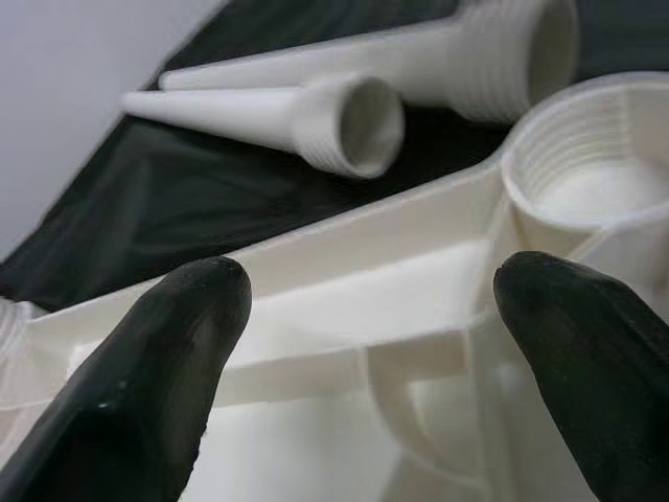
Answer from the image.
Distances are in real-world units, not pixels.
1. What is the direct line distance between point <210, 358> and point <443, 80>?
13.4 cm.
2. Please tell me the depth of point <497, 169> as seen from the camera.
12.7 cm.
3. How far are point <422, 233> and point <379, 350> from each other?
4.4 cm.
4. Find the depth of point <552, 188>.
13.3 cm.
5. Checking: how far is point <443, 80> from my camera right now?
16.0 cm.
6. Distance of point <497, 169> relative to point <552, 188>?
2.1 cm.
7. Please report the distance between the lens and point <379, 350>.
11.9 cm.
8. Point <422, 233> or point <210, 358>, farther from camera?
Point <422, 233>.
